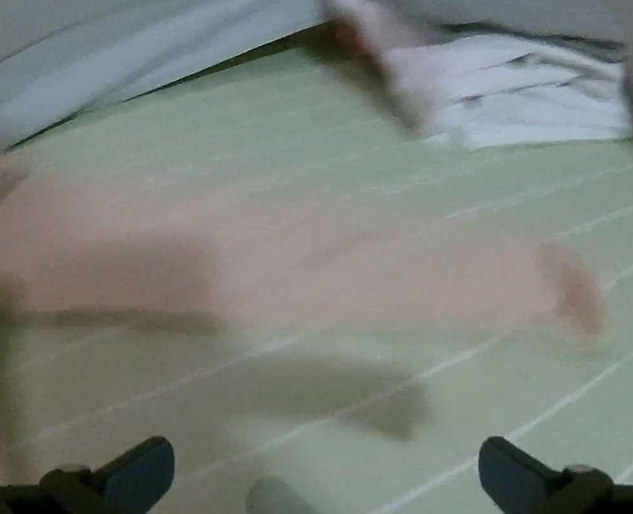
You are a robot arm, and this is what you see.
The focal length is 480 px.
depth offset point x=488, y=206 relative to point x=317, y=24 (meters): -0.193
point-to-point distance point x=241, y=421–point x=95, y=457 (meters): 0.069
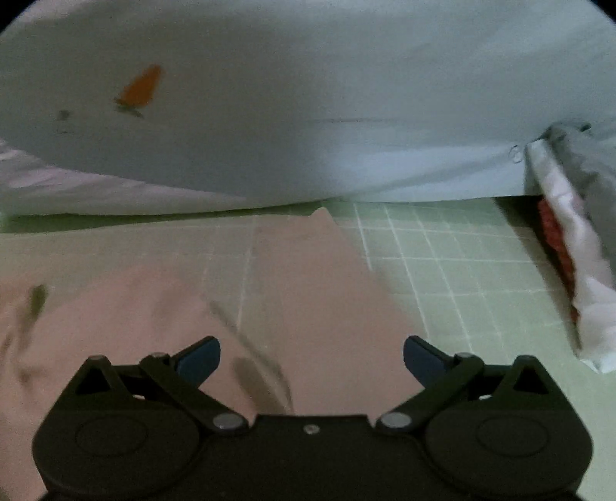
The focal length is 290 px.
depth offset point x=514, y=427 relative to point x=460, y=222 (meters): -0.282
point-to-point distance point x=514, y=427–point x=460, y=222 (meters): 0.329
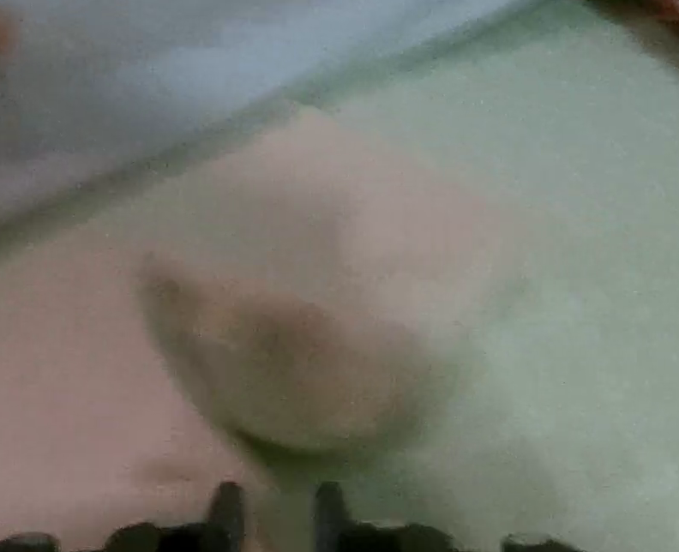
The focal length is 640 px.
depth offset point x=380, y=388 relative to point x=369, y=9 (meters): -0.170
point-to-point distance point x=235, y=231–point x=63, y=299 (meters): 0.126
